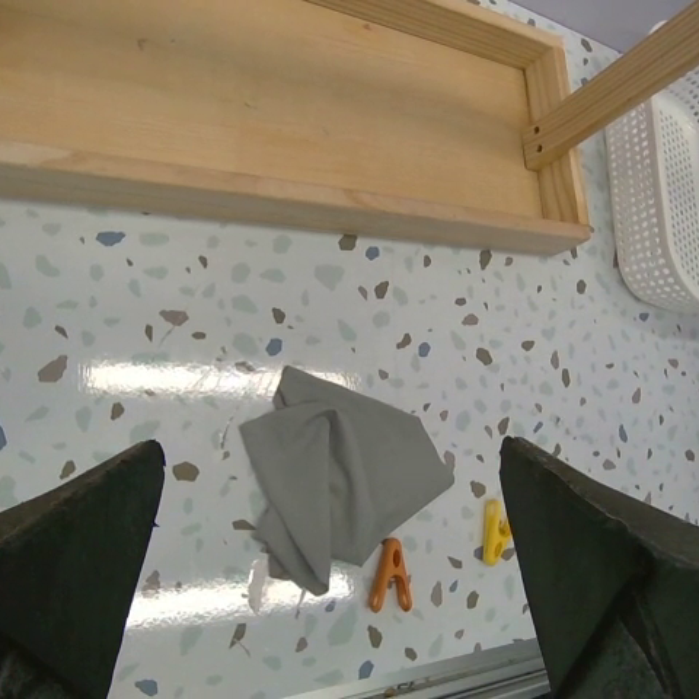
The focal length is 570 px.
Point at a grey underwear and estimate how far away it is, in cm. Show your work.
Position in the image: (344, 474)
Endpoints: (257, 524), (391, 406)
Span in pixels = √((391 - 257)² + (524 - 406)²) = 179 px
Actual span ≈ 15.0 cm
Distance = focal length · actual span / span in pixels = 570 · 15.0 / 179 = 47.8 cm
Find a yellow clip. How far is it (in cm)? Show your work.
Position in the image: (492, 532)
Endpoints: (497, 500), (497, 561)
Span in pixels = 561 - 500 = 61 px
Actual span ≈ 5.5 cm
Distance = focal length · actual span / span in pixels = 570 · 5.5 / 61 = 51.4 cm
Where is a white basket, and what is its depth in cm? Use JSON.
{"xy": [698, 190], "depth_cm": 79.0}
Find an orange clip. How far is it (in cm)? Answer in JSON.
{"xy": [389, 575], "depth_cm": 45.8}
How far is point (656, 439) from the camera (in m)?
0.665
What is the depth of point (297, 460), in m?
0.442
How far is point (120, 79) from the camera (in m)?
0.428
